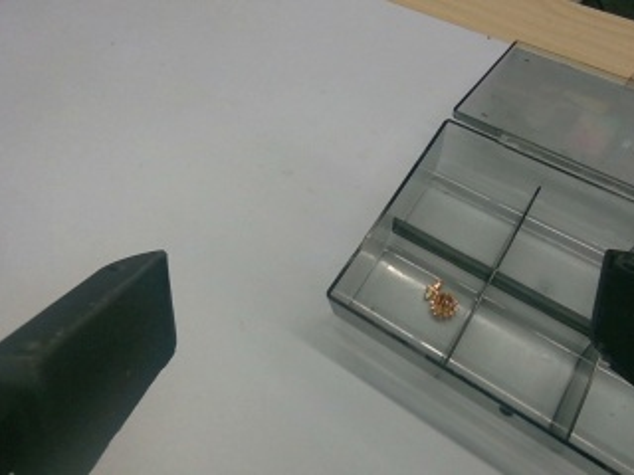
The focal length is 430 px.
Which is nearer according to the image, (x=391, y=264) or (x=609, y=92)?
(x=391, y=264)

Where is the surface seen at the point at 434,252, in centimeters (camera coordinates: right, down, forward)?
(6.6, 0.8, 23.7)

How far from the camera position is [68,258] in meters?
0.275

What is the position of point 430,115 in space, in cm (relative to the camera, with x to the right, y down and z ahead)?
(7.8, -8.4, 29.1)

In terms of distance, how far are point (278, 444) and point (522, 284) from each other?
0.150 metres

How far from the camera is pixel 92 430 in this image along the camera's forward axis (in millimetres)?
67

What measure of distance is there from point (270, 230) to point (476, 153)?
13.0cm

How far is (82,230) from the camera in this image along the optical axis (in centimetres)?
28.3

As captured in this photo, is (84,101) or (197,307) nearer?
(197,307)

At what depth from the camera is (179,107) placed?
1.056 feet

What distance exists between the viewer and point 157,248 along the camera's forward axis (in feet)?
0.889

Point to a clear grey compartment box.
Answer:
(504, 297)

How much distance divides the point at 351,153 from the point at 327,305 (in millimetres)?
105

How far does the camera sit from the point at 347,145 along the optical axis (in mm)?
288

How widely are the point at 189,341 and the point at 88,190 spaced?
0.133m

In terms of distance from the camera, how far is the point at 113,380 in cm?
7.2

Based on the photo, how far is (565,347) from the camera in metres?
0.214

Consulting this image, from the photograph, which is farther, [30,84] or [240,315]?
[30,84]
